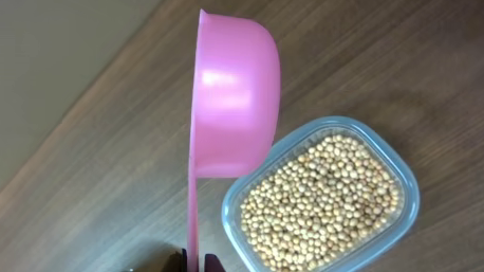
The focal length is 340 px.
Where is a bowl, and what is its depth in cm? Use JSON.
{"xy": [332, 125], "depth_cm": 29.4}
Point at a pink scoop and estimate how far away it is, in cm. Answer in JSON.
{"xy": [236, 79], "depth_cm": 11.8}
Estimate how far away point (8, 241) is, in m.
0.62
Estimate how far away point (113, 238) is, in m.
0.50
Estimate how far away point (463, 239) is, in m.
0.30
